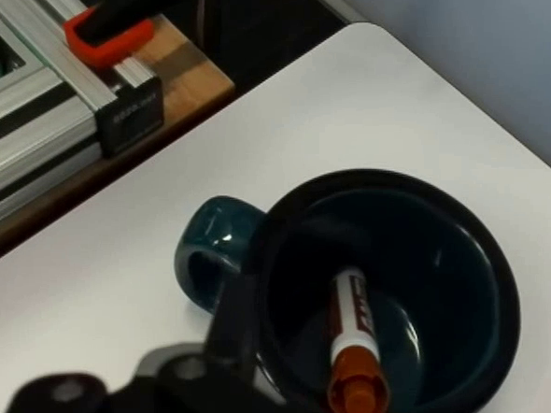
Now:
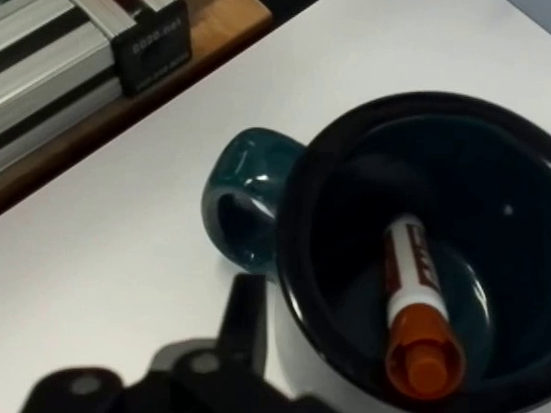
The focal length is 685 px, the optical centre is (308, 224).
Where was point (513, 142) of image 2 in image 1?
[434, 211]
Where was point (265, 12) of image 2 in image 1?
[229, 83]
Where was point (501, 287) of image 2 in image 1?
[429, 328]
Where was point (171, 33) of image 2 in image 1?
[147, 105]
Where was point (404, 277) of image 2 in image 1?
[345, 323]
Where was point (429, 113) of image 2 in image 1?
[368, 186]
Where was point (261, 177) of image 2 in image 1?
[227, 237]
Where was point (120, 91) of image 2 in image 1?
[100, 153]
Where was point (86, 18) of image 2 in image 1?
[73, 92]
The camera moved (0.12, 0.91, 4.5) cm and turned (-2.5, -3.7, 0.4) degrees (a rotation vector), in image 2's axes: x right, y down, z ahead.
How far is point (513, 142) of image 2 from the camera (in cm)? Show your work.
Same point in image 1: (434, 211)
Lens distortion: small
With the camera's turn undone = (434, 211) rotated by (2.5, 3.7, -0.4) degrees = (480, 180)
Disparity in y = 180 - 142 = 38 px
Pixels from centre = 180 - 224 = -44 px
Depth = (focal length · move down - pixels from centre · move ahead) / disparity = (685 · 0.91 - (-44) · 4.5) / 38 = (623.35 - (-198)) / 38 = 821.35 / 38 = 21.6 cm
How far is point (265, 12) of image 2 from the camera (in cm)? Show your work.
Same point in image 1: (229, 83)
Lens distortion: small
With the camera's turn undone = (229, 83) rotated by (2.5, 3.7, -0.4) degrees = (272, 53)
Disparity in y = 53 - 12 = 41 px
Pixels from centre = 53 - 224 = -171 px
Depth = (focal length · move down - pixels from centre · move ahead) / disparity = (685 · 0.91 - (-171) · 4.5) / 41 = (623.35 - (-769.5)) / 41 = 1392.85 / 41 = 34.0 cm
